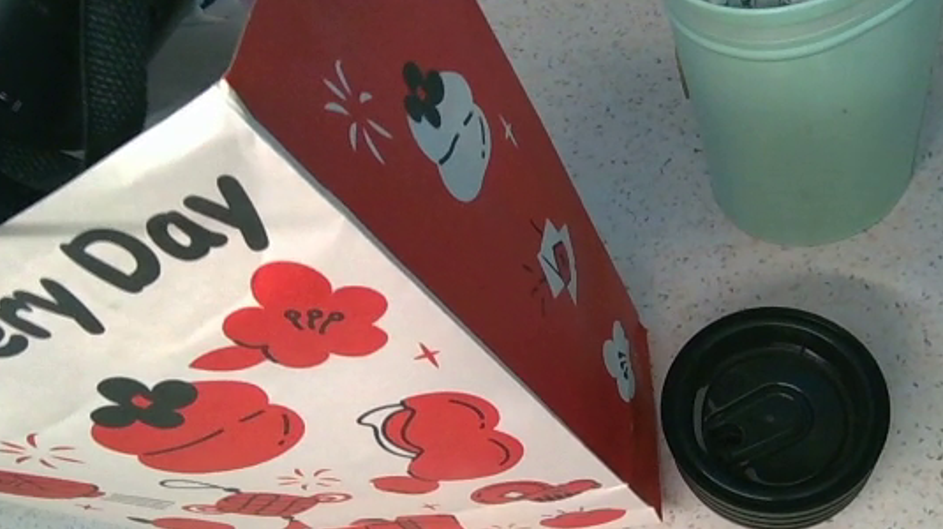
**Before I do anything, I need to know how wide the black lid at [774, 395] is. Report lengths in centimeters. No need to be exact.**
My estimate is 9 centimeters.

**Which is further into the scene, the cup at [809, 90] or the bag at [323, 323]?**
That would be the cup.

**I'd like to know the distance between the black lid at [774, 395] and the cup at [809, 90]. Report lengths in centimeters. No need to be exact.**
Estimated: 12 centimeters.

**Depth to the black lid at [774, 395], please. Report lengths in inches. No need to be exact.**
I'd say 12 inches.

